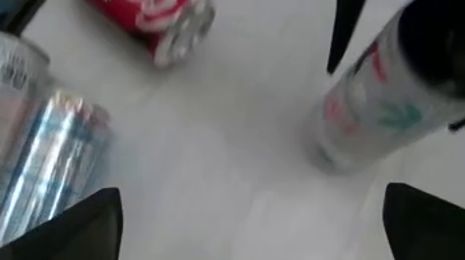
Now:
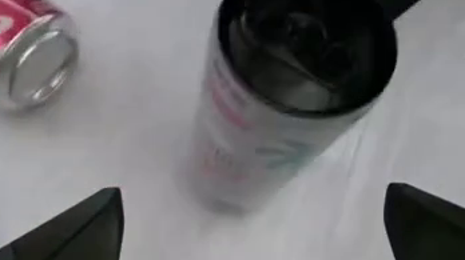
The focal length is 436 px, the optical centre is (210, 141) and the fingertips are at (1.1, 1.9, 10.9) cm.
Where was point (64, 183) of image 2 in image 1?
[200, 130]
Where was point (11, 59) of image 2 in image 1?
[174, 28]
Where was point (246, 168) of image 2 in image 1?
[361, 123]
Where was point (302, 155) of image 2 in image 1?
[412, 124]
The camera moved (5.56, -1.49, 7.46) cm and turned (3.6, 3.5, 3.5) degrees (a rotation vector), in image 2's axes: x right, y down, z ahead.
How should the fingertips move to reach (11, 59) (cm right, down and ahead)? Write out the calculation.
Match in image 1: (174, 28)
Lens distortion: small
With the camera's turn undone = (174, 28) rotated by (-3.6, -3.5, -3.5) degrees = (142, 59)
Parallax in x = 142 - 11 = 131 px
Pixels from centre = 142 - 210 = -68 px
Depth = (focal length * move right - pixels from centre * move ahead) / parallax = (436 * 5.56 - (-68) * 7.46) / 131 = (2424.16 - (-507.28)) / 131 = 2931.44 / 131 = 22.4 cm
Right of the camera = (x - centre x) * depth / focal length = (11 - 210) * 22.4 / 436 = -10.2 cm
Down from the camera = (y - centre y) * depth / focal length = (59 - 141) * 22.4 / 436 = -4.2 cm
From the fingertips = (right, down, depth) - fingertips = (-10.2, -4.2, 22.4) - (1.1, 1.9, 10.9) = (-11.3, -6.1, 11.5) cm
Between the fingers? no
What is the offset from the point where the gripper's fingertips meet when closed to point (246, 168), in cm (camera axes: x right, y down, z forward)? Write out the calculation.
Match in image 1: (361, 123)
Lens distortion: small
With the camera's turn undone = (361, 123) rotated by (-3.6, -3.5, -3.5) degrees = (331, 142)
Parallax in x = 331 - 246 = 85 px
Pixels from centre = 331 - 210 = 121 px
Depth = (focal length * move right - pixels from centre * move ahead) / parallax = (436 * 5.56 - 121 * 7.46) / 85 = (2424.16 - 902.66) / 85 = 1521.5 / 85 = 17.9 cm
Right of the camera = (x - centre x) * depth / focal length = (246 - 210) * 17.9 / 436 = 1.5 cm
Down from the camera = (y - centre y) * depth / focal length = (168 - 141) * 17.9 / 436 = 1.1 cm
From the fingertips = (right, down, depth) - fingertips = (1.5, 1.1, 17.9) - (1.1, 1.9, 10.9) = (0.4, -0.8, 7.0) cm
Between the fingers? no
